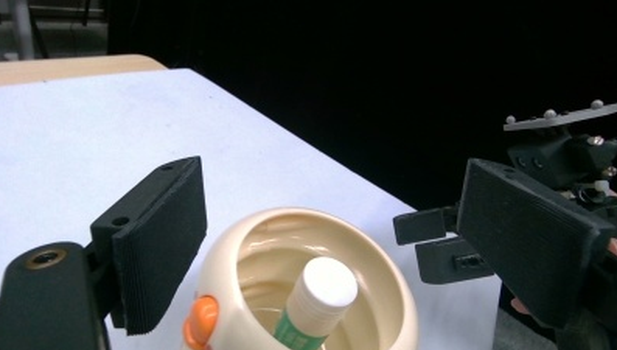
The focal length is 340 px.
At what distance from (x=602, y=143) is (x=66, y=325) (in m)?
0.259

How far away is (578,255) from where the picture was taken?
66 millimetres

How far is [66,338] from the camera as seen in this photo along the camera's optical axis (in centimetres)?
4.8

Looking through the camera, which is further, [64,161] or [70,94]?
[70,94]

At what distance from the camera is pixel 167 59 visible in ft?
4.339

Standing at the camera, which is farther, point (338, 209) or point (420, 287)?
point (338, 209)

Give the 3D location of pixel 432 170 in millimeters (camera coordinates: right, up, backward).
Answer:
(336, 13, -909)

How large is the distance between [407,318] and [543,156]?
0.144 meters

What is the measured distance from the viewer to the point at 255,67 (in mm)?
1156

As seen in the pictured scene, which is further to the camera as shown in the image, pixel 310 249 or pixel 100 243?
pixel 310 249

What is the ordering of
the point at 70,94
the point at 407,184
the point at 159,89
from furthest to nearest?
the point at 407,184
the point at 159,89
the point at 70,94

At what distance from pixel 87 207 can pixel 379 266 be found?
8.68 inches

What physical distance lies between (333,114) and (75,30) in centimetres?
180.8

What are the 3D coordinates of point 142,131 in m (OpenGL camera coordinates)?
(-0.173, 0.045, -0.351)

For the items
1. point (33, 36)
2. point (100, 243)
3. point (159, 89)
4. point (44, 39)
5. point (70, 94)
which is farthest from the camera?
point (44, 39)

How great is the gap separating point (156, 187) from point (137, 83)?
401 millimetres

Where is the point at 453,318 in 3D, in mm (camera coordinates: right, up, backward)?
(125, -124, -290)

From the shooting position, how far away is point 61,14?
1929mm

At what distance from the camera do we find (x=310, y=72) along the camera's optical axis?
103.5 cm

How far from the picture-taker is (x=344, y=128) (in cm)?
101.7

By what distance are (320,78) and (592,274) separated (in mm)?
1004

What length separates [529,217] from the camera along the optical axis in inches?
3.03

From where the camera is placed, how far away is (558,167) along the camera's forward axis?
20.7 cm
